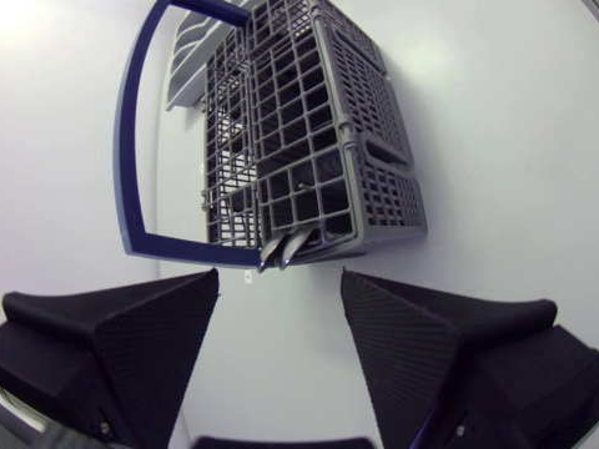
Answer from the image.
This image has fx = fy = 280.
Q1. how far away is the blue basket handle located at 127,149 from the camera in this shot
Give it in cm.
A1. 11.9

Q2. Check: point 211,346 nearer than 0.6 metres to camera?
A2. yep

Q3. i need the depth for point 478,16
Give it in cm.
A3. 17.2

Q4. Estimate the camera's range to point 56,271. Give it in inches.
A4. 17.8

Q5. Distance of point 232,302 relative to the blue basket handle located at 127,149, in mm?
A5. 331

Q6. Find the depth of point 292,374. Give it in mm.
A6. 321

